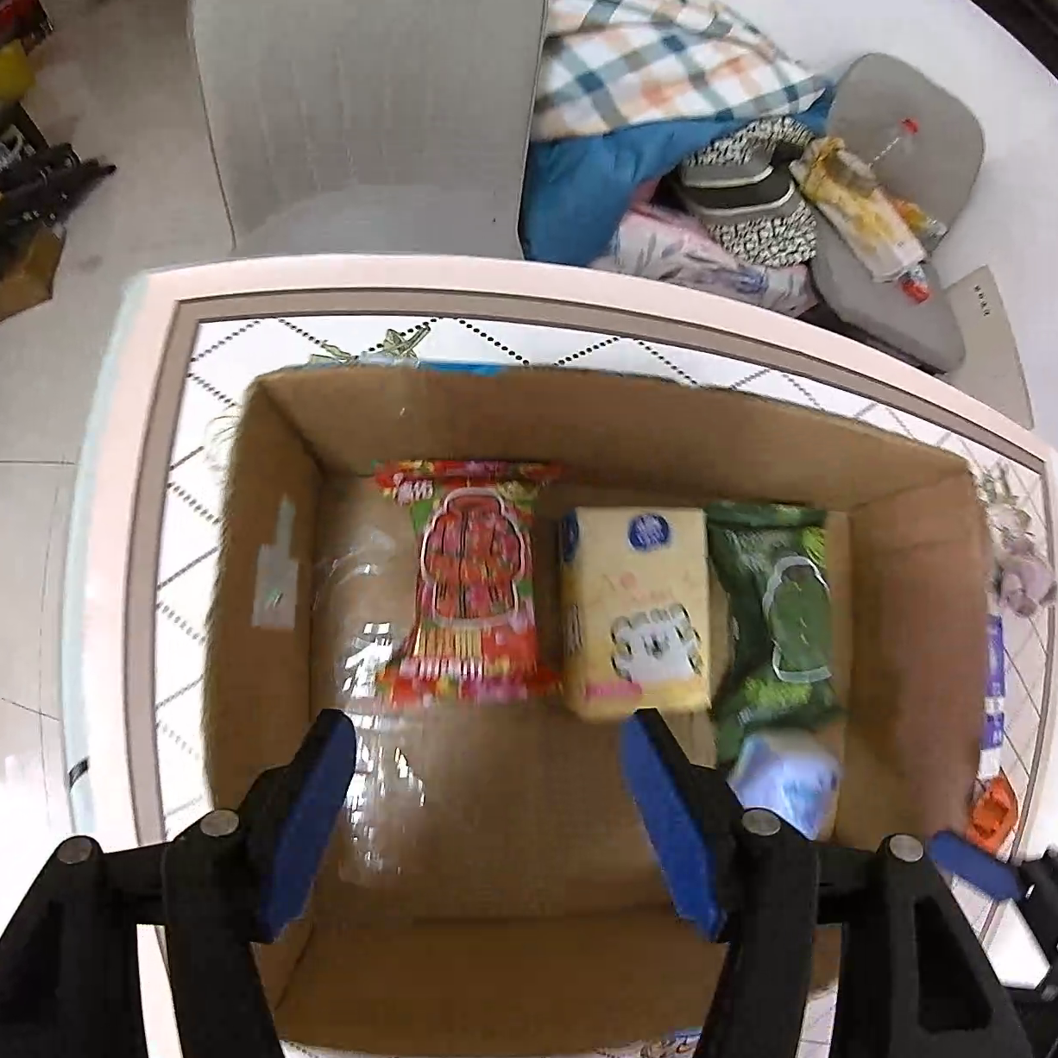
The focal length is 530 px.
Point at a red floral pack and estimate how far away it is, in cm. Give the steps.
Pixel: (474, 643)
Opposite edges: (465, 460), (468, 699)
Apparent size = √((468 − 465)² + (699 − 460)²) = 239 px
Real size ≈ 10.6 cm
Distance from the camera = focal length × real size / apparent size = 530 × 10.6 / 239 = 23.5 cm
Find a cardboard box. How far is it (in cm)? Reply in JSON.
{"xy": [488, 908], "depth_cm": 24.9}
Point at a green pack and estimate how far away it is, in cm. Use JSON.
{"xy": [766, 553], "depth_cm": 23.4}
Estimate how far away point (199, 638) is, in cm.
25.6
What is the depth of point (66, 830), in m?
0.886
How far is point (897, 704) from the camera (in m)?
0.232
